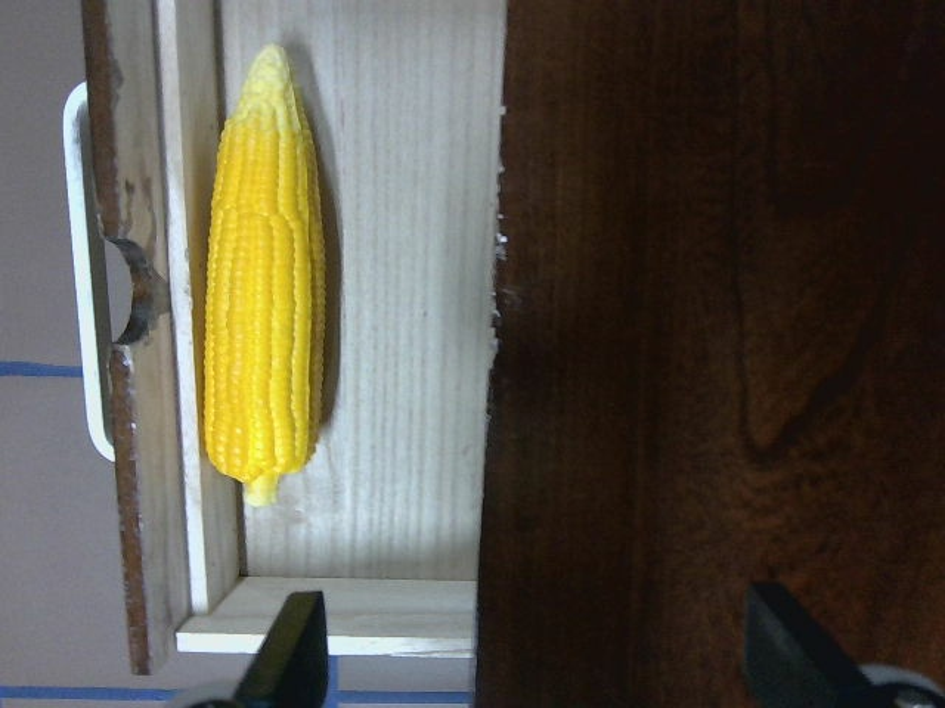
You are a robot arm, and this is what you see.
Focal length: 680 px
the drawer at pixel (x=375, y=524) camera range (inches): 12.8
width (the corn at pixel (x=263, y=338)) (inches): 1.8
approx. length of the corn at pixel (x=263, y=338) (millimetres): 193
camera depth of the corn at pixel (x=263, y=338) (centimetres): 26.8
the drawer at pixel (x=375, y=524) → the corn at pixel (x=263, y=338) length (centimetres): 11.0
